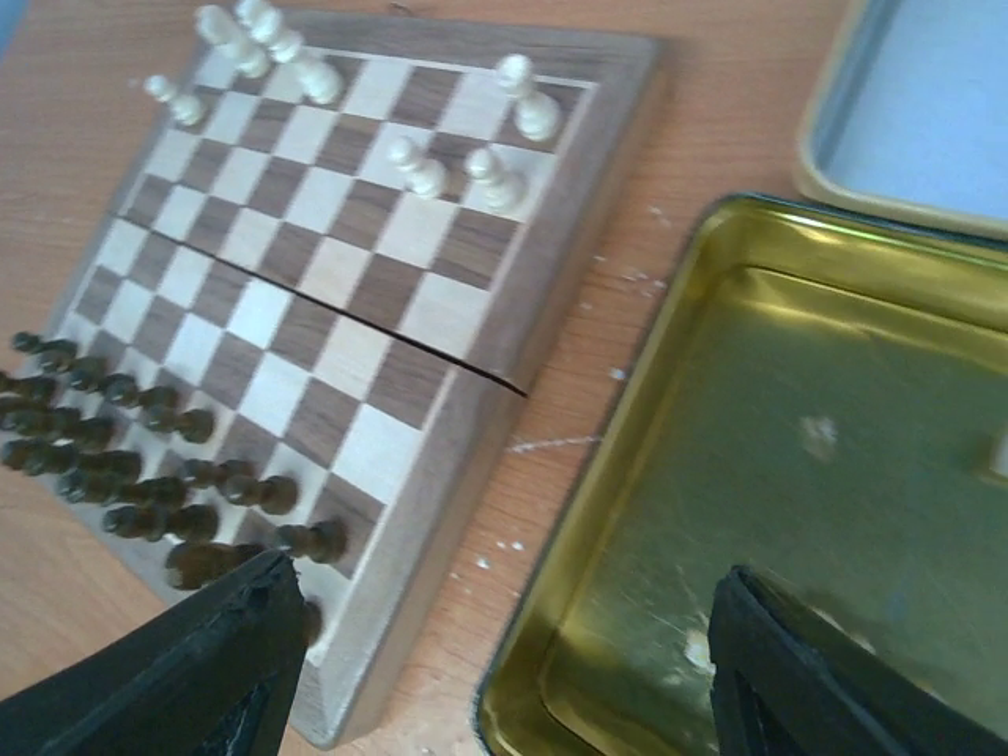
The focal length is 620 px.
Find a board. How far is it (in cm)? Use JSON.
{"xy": [363, 326], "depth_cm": 25.2}
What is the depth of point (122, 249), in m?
0.338
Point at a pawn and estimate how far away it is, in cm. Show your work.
Pixel: (426, 174)
Opposite edges: (392, 142), (441, 191)
Size in the image = √((441 − 392)² + (191 − 142)²) = 69 px
Physical size ≈ 2.7 cm
Depth = focal length × physical size / size in the image = 620 × 2.7 / 69 = 24.3 cm
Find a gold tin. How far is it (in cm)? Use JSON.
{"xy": [810, 416], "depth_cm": 19.6}
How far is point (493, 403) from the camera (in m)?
0.221
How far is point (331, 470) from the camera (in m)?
0.240
